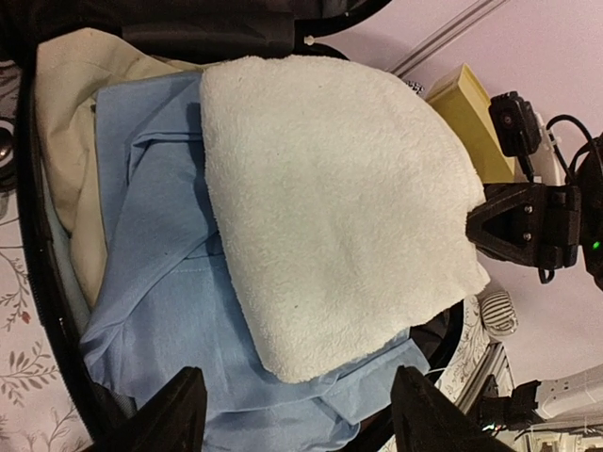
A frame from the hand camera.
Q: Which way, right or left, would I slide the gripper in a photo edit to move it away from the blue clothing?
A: right
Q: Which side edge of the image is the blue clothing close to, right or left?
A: left
